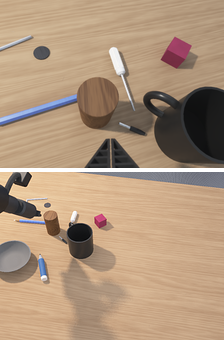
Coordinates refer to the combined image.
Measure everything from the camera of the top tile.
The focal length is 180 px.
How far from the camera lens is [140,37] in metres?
0.33

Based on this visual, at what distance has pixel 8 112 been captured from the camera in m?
0.25

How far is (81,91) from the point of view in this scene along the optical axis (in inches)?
7.51

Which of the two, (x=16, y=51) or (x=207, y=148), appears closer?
(x=207, y=148)

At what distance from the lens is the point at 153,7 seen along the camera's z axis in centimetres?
36.0

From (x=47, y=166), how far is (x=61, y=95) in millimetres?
98

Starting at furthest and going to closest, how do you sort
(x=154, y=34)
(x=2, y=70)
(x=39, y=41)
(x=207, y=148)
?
(x=154, y=34) → (x=39, y=41) → (x=2, y=70) → (x=207, y=148)

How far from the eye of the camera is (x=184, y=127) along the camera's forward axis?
0.591 feet

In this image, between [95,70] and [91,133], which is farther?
[95,70]

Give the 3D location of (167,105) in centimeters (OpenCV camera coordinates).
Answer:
(8.7, 3.3, 28.0)

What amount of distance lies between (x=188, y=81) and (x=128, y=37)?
13.1 cm

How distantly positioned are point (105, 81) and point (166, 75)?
142mm

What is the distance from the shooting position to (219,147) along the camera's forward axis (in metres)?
0.22

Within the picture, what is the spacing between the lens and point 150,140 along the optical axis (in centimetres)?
25.5

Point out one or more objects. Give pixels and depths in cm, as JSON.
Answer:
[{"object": "screwdriver", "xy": [119, 69], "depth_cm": 27.8}, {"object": "cylinder", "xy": [96, 102], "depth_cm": 18.8}, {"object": "pencil", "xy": [37, 109], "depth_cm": 24.6}, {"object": "plug", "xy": [133, 129], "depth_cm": 25.2}, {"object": "hex key", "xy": [15, 42], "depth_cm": 28.9}, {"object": "cube", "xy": [176, 52], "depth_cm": 28.2}]

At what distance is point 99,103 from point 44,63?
145 mm

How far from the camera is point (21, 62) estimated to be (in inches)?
11.07

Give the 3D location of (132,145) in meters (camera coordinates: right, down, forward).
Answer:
(0.029, 0.087, 0.250)
